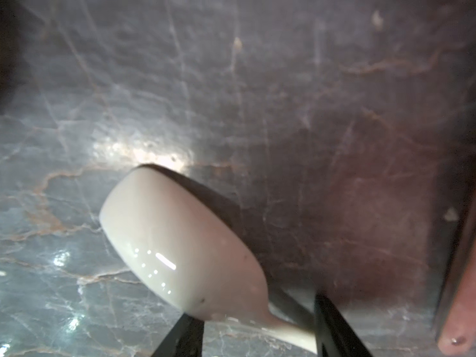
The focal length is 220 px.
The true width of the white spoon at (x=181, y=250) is 0.030 metres.
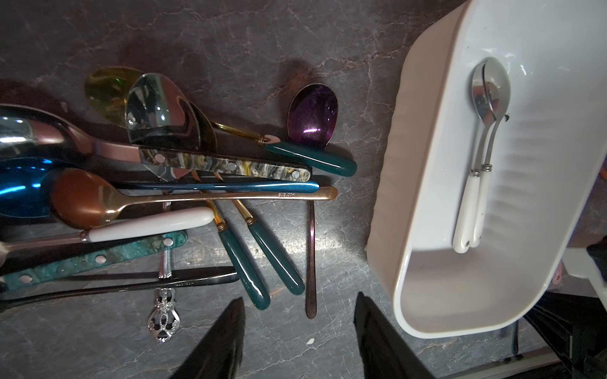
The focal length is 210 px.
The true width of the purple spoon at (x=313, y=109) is 0.036 metres.
